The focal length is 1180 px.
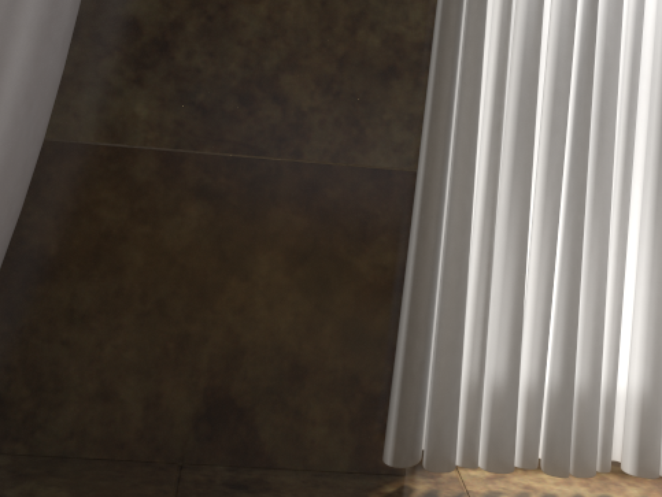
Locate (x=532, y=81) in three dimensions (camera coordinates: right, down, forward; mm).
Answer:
(242, -192, 1436)

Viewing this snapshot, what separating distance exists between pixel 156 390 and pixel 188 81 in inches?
14.2

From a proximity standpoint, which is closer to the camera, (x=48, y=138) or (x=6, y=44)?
(x=6, y=44)

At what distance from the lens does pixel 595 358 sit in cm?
150

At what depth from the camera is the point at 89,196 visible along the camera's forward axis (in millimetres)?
1483

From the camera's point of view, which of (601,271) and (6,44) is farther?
(601,271)

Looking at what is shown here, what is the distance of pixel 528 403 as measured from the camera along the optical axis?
1.51m

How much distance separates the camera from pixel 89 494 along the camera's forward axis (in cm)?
144

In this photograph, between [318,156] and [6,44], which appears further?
[318,156]

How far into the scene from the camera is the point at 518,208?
57.5 inches

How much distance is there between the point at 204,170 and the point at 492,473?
1.69ft

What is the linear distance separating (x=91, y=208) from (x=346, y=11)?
0.38 m

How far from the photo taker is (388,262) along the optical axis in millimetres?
1520

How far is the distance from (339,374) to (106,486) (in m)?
0.28

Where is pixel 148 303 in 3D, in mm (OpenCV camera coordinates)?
(-214, 58, 1510)

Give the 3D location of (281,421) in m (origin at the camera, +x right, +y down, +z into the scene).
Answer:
(-0.06, 0.19, 1.55)

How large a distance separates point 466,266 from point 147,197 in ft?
1.28

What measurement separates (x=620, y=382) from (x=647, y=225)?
20 centimetres

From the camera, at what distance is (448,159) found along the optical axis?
1.46 metres

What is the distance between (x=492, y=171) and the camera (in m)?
1.46

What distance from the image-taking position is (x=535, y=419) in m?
1.52
